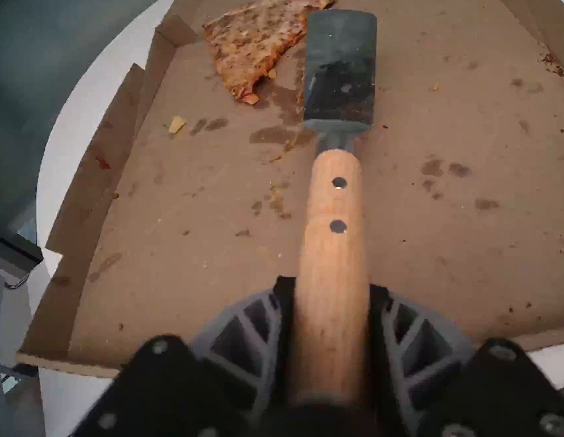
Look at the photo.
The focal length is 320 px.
estimated depth of the spatula at <341, 69> (cm) ... 21.2
estimated depth of the point at <333, 361> (cm) ... 9.0
estimated depth of the point at <508, 170> (cm) ... 18.3
estimated depth of the point at <426, 51> (cm) ... 26.4
estimated depth of the point at <258, 276> (cm) ... 21.3
estimated depth of the point at <222, 47> (cm) ... 36.7
estimated depth of the point at <513, 218> (cm) ... 16.8
